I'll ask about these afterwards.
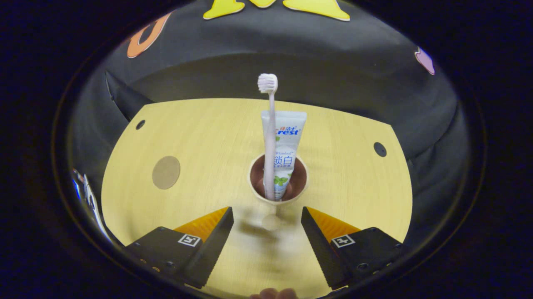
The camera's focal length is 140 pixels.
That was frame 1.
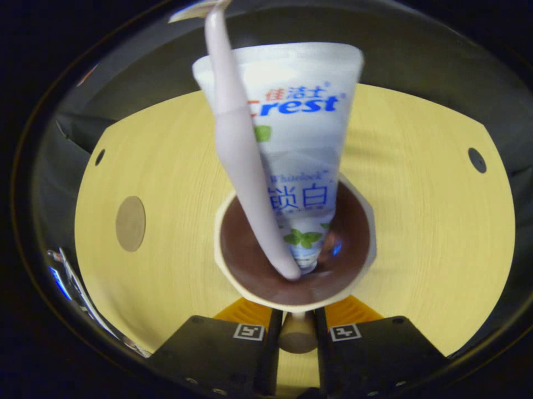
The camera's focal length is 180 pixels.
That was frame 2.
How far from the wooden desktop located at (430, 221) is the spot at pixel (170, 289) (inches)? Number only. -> 15.3
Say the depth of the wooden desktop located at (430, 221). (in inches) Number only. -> 6.7
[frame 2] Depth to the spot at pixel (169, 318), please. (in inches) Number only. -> 8.0
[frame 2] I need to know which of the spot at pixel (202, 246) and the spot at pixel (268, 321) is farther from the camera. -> spot at pixel (202, 246)
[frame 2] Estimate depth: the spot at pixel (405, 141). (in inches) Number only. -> 8.2
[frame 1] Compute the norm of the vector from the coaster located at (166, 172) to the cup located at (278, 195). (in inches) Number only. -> 9.0
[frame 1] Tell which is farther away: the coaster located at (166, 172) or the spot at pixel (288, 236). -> coaster located at (166, 172)
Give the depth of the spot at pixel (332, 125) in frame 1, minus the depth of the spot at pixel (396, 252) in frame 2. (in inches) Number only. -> 6.1
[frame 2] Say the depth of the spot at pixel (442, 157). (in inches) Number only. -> 7.4
